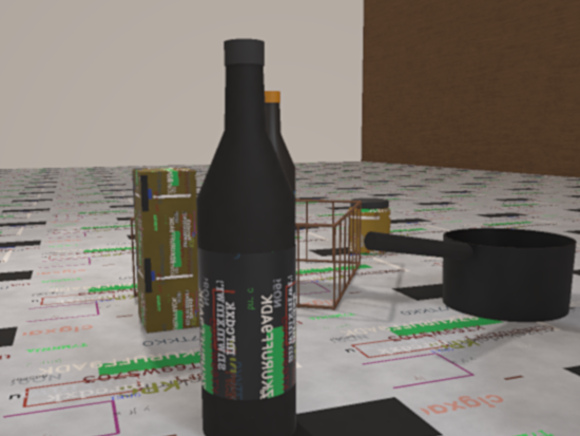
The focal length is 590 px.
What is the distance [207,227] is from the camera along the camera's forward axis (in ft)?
1.391

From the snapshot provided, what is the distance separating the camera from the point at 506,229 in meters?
0.887

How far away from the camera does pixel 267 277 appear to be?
1.383 feet

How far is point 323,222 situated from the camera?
1626 millimetres

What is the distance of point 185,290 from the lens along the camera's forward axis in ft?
2.324

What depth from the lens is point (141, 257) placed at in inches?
27.55

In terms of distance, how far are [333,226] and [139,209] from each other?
252mm

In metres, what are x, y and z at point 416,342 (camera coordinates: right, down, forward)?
(0.144, 0.142, 0.669)

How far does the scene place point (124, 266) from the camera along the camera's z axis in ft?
3.500

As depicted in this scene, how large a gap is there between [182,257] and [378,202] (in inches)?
21.45

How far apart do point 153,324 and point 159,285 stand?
1.90 inches

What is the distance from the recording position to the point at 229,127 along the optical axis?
429 millimetres

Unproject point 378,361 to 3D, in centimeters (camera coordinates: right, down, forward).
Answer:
(9.2, 15.0, 61.1)

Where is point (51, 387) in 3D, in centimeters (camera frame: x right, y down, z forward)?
(-22.5, 16.0, 54.4)

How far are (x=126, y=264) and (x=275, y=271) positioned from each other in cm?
72.5

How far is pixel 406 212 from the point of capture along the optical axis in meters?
1.826

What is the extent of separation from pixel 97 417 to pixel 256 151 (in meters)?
0.263
